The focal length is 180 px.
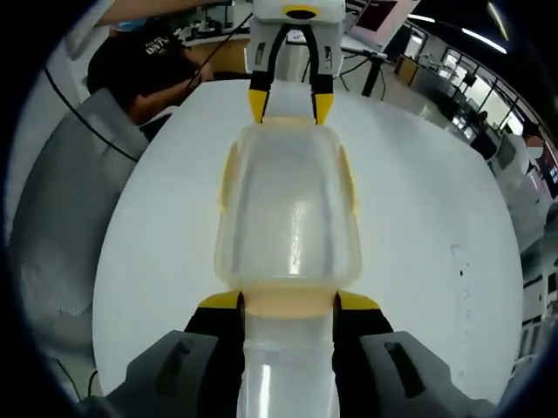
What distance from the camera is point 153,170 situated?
239 mm

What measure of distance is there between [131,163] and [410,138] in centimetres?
61.2

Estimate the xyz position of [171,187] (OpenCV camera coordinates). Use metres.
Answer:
(-0.164, -0.035, 0.227)

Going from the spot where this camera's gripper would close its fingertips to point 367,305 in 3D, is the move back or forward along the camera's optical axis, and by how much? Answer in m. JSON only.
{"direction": "back", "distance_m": 0.044}

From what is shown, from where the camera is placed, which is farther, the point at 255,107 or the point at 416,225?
the point at 416,225

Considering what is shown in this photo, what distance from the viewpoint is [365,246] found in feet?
0.695

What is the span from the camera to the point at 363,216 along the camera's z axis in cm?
23.2

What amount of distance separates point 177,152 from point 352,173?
287mm

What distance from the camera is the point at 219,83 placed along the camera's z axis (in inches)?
15.82

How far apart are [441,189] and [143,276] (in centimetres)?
53.0

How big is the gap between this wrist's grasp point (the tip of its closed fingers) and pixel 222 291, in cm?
9.4

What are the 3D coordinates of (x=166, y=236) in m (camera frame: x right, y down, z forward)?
(-0.149, 0.031, 0.194)

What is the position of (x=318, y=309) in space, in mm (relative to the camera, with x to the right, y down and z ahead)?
(22, 65, 109)

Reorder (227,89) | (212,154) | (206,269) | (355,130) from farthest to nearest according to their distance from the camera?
(227,89) > (355,130) > (212,154) > (206,269)

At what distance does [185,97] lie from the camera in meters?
0.492

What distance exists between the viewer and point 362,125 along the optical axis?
341 millimetres

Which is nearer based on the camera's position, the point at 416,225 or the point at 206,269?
the point at 206,269

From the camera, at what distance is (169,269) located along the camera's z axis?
0.576ft

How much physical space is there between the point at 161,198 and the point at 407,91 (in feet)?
15.114

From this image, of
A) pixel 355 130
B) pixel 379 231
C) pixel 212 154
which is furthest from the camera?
pixel 355 130

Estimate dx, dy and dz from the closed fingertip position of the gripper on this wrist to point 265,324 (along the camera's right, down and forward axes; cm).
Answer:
(-3.2, 5.9, 3.5)

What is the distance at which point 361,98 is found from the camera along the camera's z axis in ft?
1.375

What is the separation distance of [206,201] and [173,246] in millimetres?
71

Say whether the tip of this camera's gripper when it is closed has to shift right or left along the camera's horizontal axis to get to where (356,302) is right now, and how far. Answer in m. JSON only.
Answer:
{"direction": "right", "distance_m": 0.028}

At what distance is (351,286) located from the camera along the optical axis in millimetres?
186

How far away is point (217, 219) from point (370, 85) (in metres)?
0.738

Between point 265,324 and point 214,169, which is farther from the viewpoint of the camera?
point 214,169
